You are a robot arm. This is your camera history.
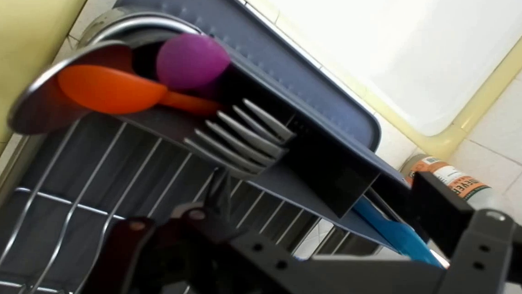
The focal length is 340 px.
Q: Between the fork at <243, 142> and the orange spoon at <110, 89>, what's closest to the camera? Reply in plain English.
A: Looks like the orange spoon.
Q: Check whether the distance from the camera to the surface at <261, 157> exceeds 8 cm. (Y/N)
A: Y
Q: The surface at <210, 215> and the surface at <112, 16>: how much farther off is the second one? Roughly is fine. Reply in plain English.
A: Depth difference is 7 cm.
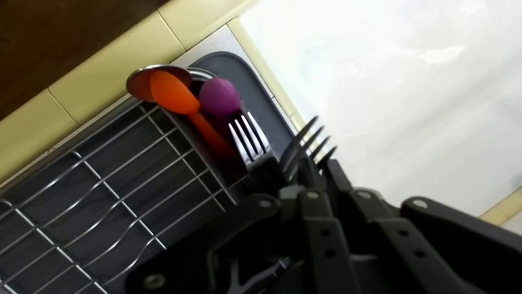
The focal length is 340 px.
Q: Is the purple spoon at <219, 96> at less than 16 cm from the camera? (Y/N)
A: N
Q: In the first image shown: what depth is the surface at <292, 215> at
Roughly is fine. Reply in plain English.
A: Estimated at 38 cm.
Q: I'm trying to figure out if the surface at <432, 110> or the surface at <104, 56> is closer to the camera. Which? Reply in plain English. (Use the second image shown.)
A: The surface at <104, 56> is in front.
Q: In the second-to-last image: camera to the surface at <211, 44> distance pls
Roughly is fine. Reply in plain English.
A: 14 cm, roughly.
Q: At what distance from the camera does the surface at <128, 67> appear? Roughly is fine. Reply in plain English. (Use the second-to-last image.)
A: Roughly 13 cm from the viewpoint.
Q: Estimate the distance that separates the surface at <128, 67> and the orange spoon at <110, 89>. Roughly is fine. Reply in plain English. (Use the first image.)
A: roughly 1 cm
